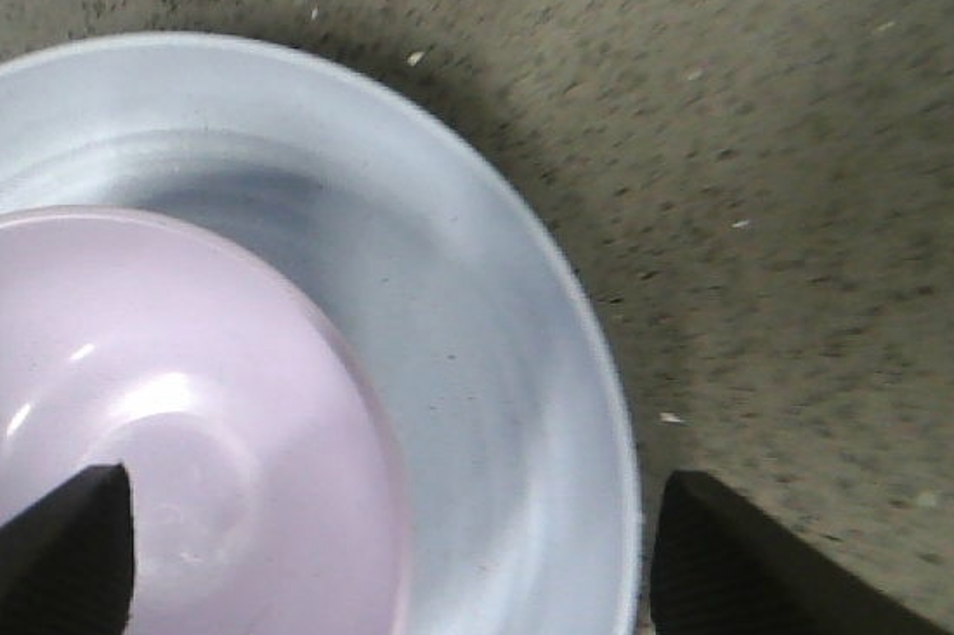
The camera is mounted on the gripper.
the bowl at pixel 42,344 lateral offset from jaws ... 0.09 m left.
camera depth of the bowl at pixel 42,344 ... 0.21 m.
